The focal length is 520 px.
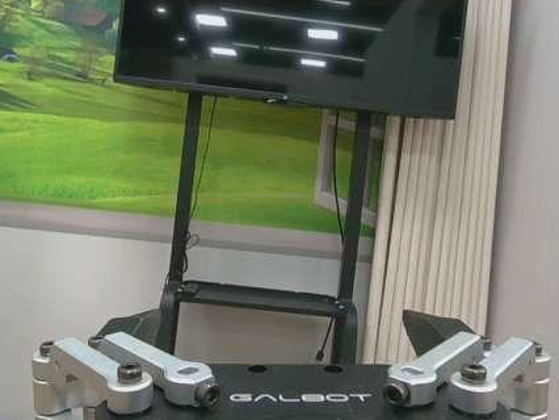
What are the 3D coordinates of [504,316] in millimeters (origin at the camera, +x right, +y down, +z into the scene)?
(678, 323, 1580)

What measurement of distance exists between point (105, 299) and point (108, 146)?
19.79 inches

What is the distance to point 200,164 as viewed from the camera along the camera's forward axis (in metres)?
1.67

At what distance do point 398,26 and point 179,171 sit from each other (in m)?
0.80

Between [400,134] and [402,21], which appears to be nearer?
[402,21]

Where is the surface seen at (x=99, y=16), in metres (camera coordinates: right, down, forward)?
(-0.586, -0.629, 1.625)

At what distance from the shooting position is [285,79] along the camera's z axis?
4.725 ft

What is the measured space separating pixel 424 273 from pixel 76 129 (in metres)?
1.20

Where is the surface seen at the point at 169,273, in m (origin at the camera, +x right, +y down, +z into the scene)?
(-0.334, 0.193, 1.549)

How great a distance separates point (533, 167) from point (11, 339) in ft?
5.60

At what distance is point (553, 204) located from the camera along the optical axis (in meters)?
1.42

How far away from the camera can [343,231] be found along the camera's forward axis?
1.73 m

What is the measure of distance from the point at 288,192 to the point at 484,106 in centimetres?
67.1

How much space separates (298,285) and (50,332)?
2.693ft

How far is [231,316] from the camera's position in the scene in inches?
66.57

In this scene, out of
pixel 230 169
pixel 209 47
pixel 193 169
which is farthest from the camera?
pixel 230 169

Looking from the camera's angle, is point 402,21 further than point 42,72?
No

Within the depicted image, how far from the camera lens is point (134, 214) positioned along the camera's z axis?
1.66 meters

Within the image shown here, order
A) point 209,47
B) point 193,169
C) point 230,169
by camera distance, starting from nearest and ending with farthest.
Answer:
point 209,47 → point 193,169 → point 230,169

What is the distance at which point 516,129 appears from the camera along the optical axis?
63.33 inches

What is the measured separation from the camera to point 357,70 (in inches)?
57.23

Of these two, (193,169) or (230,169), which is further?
(230,169)

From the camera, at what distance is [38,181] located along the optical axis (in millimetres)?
1625
